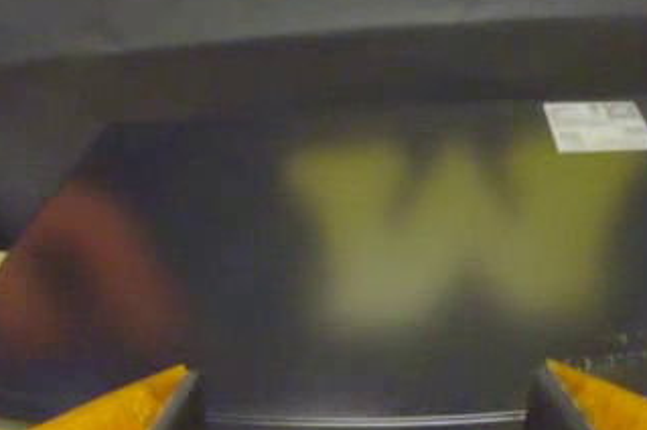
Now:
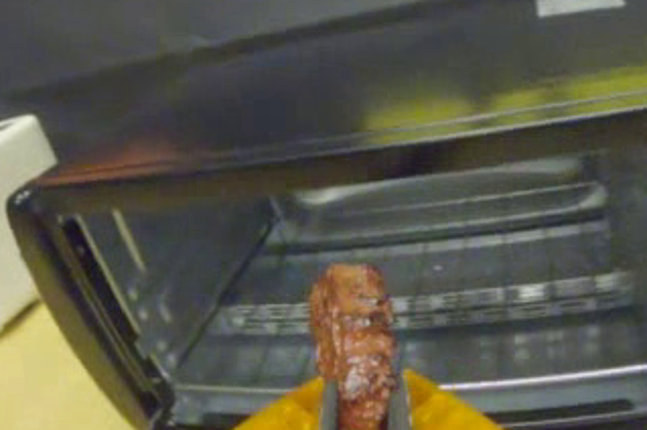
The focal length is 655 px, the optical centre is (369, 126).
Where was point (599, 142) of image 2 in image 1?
moved
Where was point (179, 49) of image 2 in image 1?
[70, 53]
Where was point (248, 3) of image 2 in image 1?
[157, 6]
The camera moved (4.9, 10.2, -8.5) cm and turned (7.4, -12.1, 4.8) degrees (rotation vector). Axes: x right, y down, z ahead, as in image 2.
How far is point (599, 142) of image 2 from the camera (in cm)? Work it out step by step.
Same point in image 1: it moved, so can't triangulate
Depth ≈ 19.7 cm
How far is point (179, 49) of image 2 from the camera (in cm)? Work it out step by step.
Same point in image 1: (70, 53)
Lens distortion: too large to triangulate
Depth ≈ 62.4 cm
